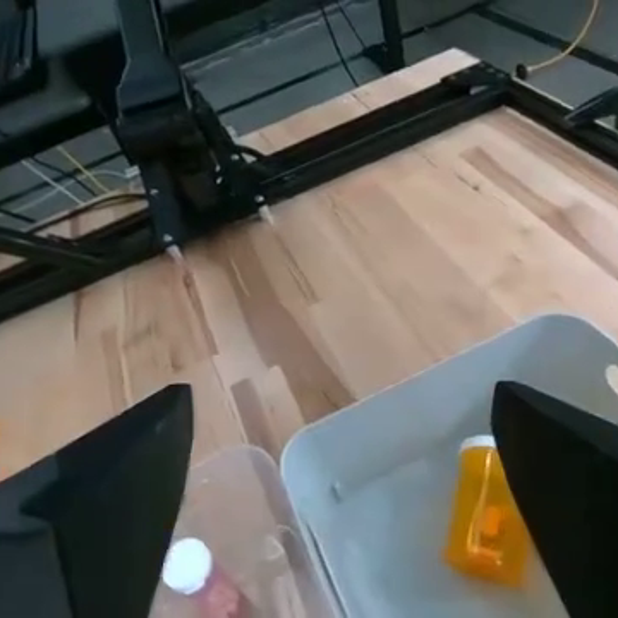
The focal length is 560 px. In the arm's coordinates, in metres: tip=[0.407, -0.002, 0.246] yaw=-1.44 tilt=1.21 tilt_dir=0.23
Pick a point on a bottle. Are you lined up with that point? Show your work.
Bottle: at (486, 550)
Going straight down, the gripper lands: below the image
Error right in the image ≈ 0.031 m
Error up in the image ≈ 0.067 m
Image right, in the arm's axes = (cos(yaw), sin(yaw)) = (cos(-1.44), sin(-1.44)) = (0.130, -0.991)
Image up, in the arm's axes = (-sin(yaw), cos(yaw)) = (0.991, 0.130)
Move = error right * image right + error up * image up = 0.031 * (0.130, -0.991) + 0.067 * (0.991, 0.130) = (0.070, -0.022) m
Target = tip + move = (0.407, -0.002) + (0.070, -0.022) = (0.477, -0.024) m
Distance to move = sqrt(0.070^2 + (-0.022)^2) = 0.073 m
Lined up (within 0.02 m)? 0.073 >= 0.02, so no
